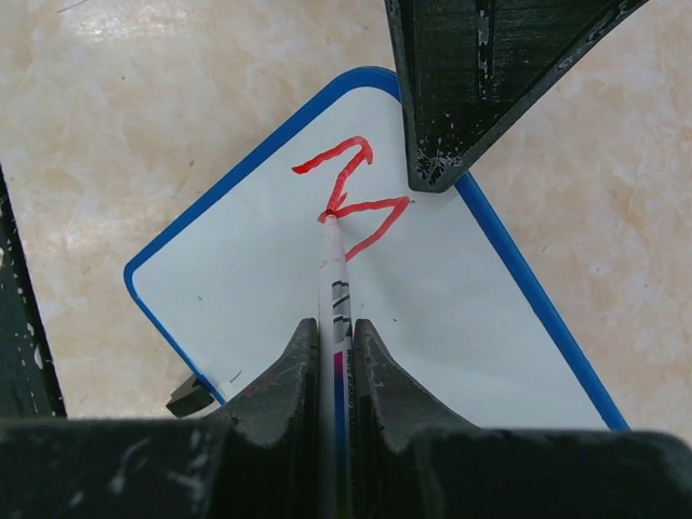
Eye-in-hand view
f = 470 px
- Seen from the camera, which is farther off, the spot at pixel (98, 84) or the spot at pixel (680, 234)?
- The spot at pixel (680, 234).
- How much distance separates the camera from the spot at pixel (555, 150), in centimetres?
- 37 centimetres.
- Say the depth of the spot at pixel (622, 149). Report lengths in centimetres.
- 39 centimetres.
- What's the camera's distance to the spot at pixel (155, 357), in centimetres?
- 30 centimetres.
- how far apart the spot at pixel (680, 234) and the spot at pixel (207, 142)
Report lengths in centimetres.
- 41 centimetres.
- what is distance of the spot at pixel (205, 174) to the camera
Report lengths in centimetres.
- 31 centimetres.
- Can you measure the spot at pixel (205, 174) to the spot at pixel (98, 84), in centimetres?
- 8 centimetres.
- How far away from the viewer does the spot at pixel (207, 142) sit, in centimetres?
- 31 centimetres.
